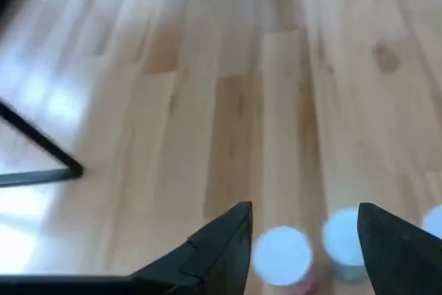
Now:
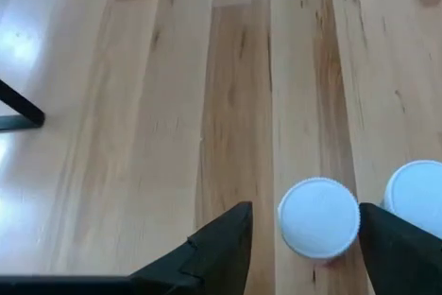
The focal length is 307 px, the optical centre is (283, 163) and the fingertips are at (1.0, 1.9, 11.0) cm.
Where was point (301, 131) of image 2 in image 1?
[285, 177]
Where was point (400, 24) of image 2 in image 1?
[366, 87]
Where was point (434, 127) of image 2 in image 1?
[391, 171]
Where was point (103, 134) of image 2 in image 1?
[130, 183]
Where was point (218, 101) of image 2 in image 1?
[220, 154]
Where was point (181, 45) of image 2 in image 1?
[192, 109]
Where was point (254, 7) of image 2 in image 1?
[250, 77]
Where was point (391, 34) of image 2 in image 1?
[358, 96]
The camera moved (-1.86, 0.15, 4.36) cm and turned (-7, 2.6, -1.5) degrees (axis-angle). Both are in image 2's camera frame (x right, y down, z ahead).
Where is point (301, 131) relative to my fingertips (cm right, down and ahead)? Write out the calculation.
Match in image 1: (285, 177)
Lens distortion: small
With the camera's turn undone = (285, 177) rotated by (7, -2.6, 1.5) degrees = (271, 139)
Shift in x = 271 - 301 = -30 px
Pixels from centre = 271 - 283 = -12 px
Depth = (focal length × move right - pixels from centre × move ahead) / shift = (307 × (-1.86) - (-12) × 4.36) / (-30) = (-571.02 - (-52.32)) / (-30) = -518.7 / (-30) = 17.3 cm
Right of the camera = (x - centre x) × depth / focal length = (301 - 283) × 17.3 / 307 = 1.0 cm
Down from the camera = (y - centre y) × depth / focal length = (131 - 163) × 17.3 / 307 = -1.8 cm
Offset = (right, down, depth) - fingertips = (1.0, -1.8, 17.3) - (1.0, 1.9, 11.0) = (0.0, -3.7, 6.3) cm
Between the fingers? no
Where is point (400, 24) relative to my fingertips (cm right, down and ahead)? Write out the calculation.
Match in image 1: (366, 87)
Lens distortion: small
With the camera's turn undone = (366, 87) rotated by (7, -2.6, 1.5) degrees = (357, 49)
Shift in x = 357 - 400 = -43 px
Pixels from centre = 357 - 283 = 74 px
Depth = (focal length × move right - pixels from centre × move ahead) / shift = (307 × (-1.86) - 74 × 4.36) / (-43) = (-571.02 - 322.64) / (-43) = -893.66 / (-43) = 20.8 cm
Right of the camera ≈ 8.0 cm
Down from the camera ≈ -9.6 cm
Offset = (right, down, depth) - fingertips = (8.0, -9.6, 20.8) - (1.0, 1.9, 11.0) = (7.0, -11.5, 9.8) cm
Between the fingers? no
